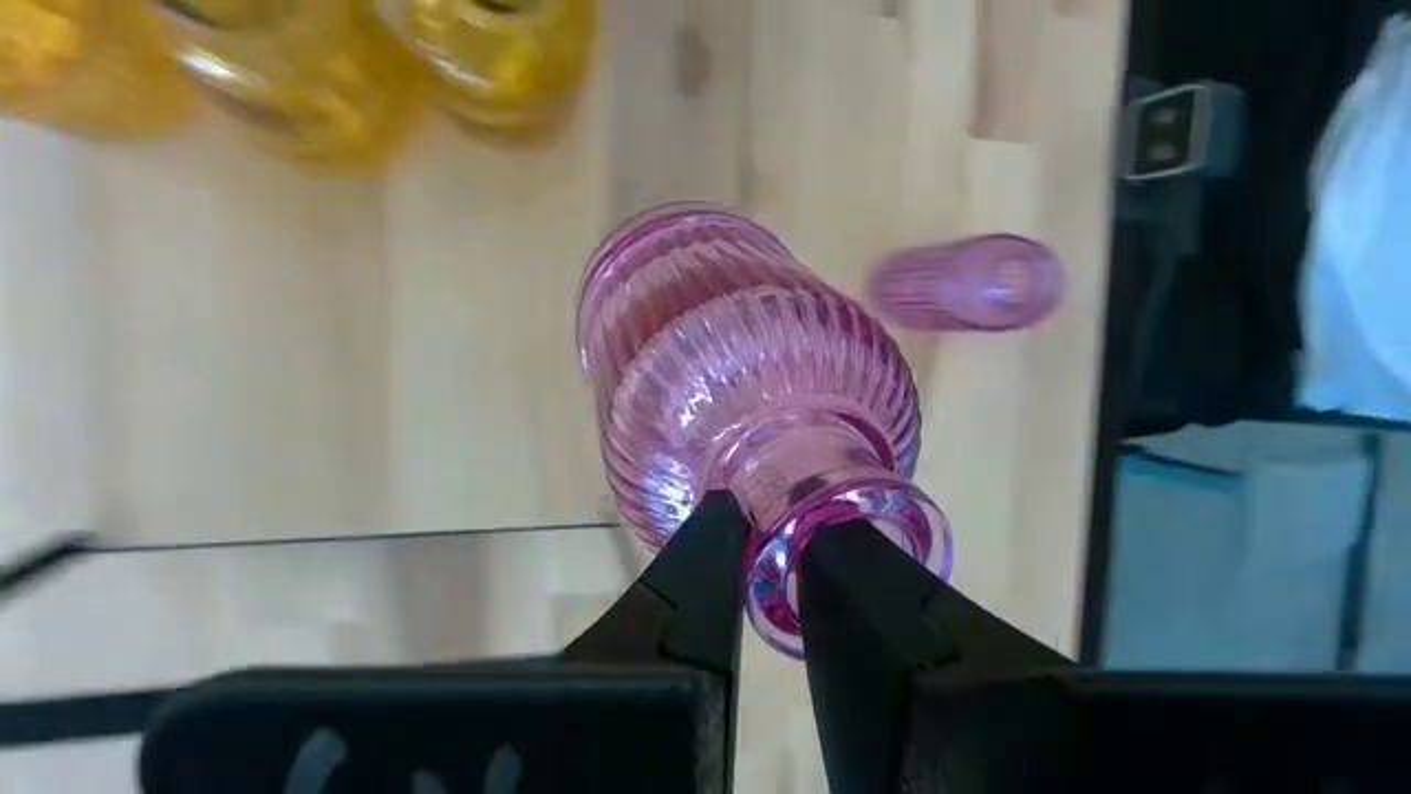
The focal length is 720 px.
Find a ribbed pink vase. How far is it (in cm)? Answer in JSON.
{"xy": [746, 371], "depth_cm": 11.4}
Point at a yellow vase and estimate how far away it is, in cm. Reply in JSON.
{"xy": [91, 76], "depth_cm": 20.9}
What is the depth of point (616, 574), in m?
0.364
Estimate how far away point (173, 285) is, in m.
0.265
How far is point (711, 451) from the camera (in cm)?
11.3
